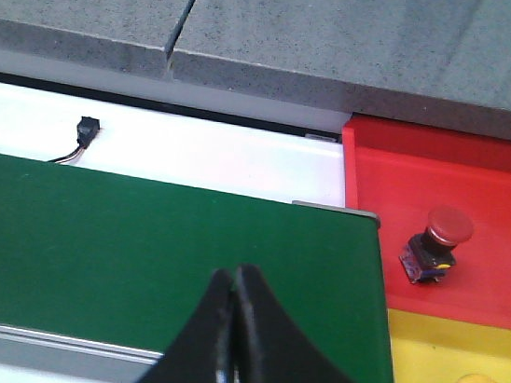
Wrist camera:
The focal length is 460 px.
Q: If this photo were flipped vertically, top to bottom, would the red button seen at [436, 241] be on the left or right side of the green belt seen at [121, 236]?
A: right
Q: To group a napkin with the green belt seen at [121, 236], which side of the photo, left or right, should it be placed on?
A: left
